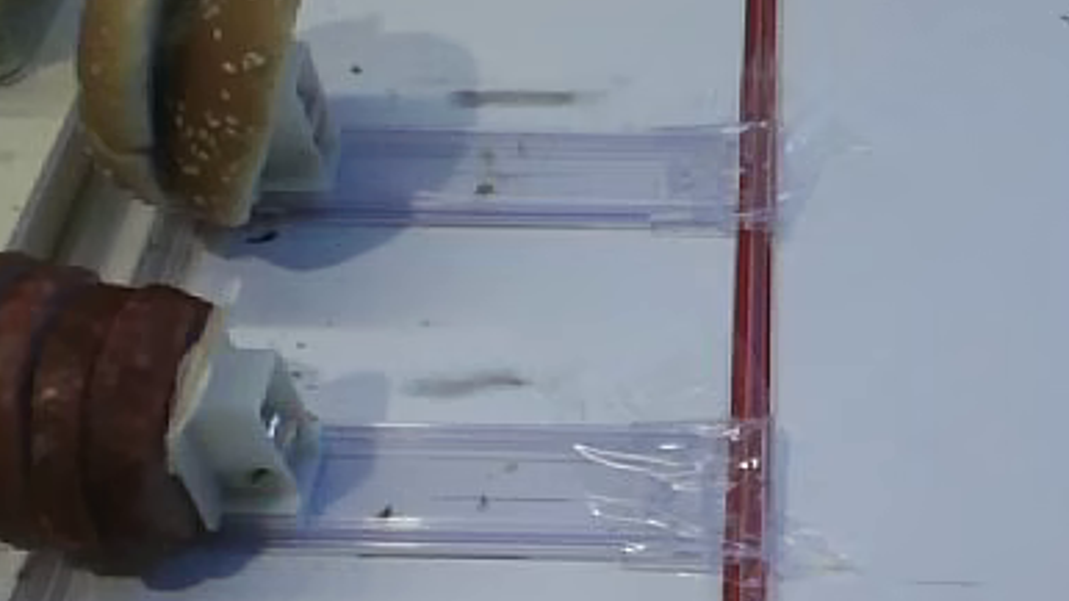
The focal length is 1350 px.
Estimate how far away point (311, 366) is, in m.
0.348
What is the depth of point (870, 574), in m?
0.308
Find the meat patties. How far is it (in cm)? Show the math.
Location: (42, 414)
Endpoints: (22, 550), (86, 272)
Span in pixels = √((86 − 22)² + (550 − 272)²) = 285 px
True span ≈ 6.0 cm
Distance from the camera = focal length × true span ÷ span in pixels = 1350 × 6.0 ÷ 285 = 28.4 cm
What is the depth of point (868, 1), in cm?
43.0
